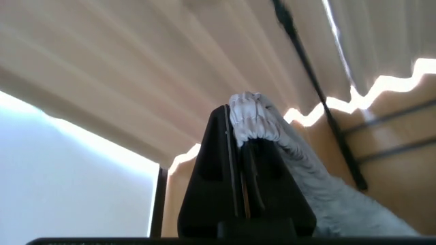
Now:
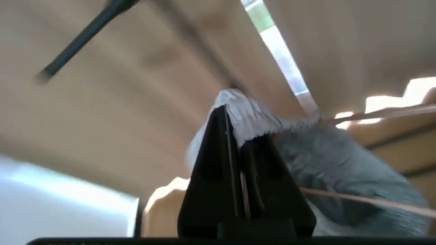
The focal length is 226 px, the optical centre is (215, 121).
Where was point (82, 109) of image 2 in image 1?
[119, 58]
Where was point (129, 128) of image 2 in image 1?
[161, 82]
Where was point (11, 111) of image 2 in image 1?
[53, 57]
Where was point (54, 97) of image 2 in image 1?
[94, 43]
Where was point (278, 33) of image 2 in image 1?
out of view
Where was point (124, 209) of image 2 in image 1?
[148, 172]
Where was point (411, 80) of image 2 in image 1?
out of view
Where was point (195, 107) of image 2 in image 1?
[227, 61]
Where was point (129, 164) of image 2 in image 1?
[156, 123]
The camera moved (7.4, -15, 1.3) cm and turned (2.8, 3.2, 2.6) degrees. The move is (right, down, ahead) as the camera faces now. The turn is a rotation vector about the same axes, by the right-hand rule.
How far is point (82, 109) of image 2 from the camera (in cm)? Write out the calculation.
Match in image 1: (119, 58)
Lens distortion: small
Without the rotation = (119, 58) rotated by (-2.8, -3.2, -2.6) degrees = (102, 73)
Disparity in y = 73 - 109 = -36 px
Pixels from centre = 73 - 121 = -48 px
Depth = (focal length × move down - pixels from centre × move ahead) / disparity = (226 × (-15) - (-48) × 1.3) / (-36) = (-3390 - (-62.4)) / (-36) = -3327.6 / (-36) = 92.4 cm
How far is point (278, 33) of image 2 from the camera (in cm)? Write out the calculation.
Match in image 1: out of view, so can't triangulate
Depth by eye ≈ 73.7 cm
